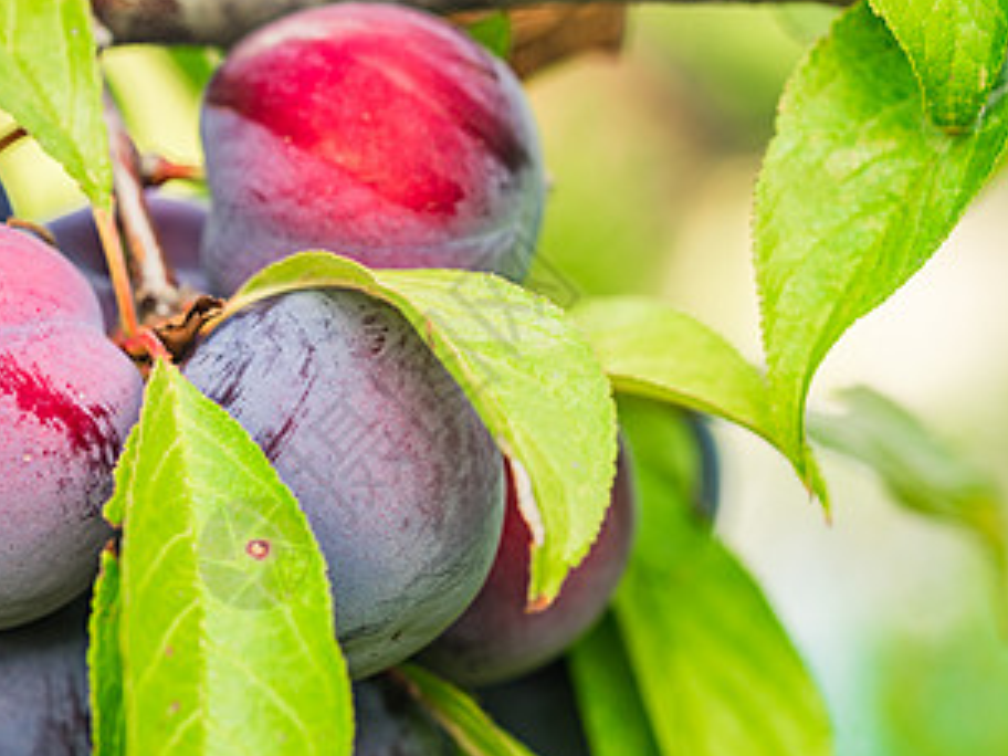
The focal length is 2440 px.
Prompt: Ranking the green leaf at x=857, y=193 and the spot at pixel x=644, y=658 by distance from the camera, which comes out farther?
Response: the spot at pixel x=644, y=658

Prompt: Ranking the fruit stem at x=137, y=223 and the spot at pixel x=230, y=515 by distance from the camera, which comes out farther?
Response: the fruit stem at x=137, y=223

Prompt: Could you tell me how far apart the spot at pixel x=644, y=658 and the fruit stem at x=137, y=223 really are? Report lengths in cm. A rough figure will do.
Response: 10 cm

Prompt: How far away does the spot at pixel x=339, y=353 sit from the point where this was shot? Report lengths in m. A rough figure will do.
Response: 0.28 m

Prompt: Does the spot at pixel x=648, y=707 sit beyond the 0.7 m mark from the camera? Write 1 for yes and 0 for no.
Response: 0

